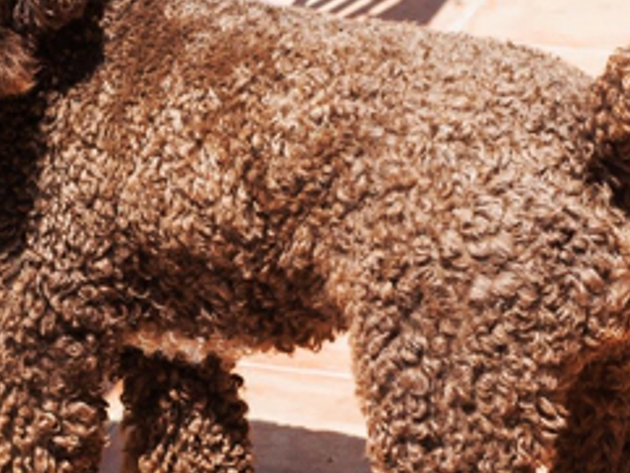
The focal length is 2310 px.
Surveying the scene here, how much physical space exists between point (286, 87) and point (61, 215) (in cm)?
37

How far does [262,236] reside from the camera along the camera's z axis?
2853 millimetres

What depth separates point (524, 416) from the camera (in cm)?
278

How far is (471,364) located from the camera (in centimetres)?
274

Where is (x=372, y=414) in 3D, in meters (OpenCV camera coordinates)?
(0.07, 0.22, 2.83)

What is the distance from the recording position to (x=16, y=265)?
3.05 meters

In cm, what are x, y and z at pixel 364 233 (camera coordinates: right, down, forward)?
(6, 0, 277)

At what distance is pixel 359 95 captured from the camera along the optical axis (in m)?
2.78

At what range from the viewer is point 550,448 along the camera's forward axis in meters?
2.85

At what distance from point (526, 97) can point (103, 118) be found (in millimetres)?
544

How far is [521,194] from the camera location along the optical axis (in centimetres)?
271

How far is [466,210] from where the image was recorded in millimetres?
2704

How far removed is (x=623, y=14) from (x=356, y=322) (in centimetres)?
63

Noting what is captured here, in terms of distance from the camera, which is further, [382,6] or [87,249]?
[382,6]

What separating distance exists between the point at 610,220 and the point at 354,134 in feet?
1.04

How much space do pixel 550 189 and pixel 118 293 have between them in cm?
63

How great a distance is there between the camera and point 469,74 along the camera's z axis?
277 cm

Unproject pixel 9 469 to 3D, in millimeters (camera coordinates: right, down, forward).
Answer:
(-426, 325, 3197)

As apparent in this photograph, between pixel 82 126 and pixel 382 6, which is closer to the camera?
pixel 82 126

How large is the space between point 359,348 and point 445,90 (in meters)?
0.33

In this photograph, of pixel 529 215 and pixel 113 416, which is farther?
pixel 113 416
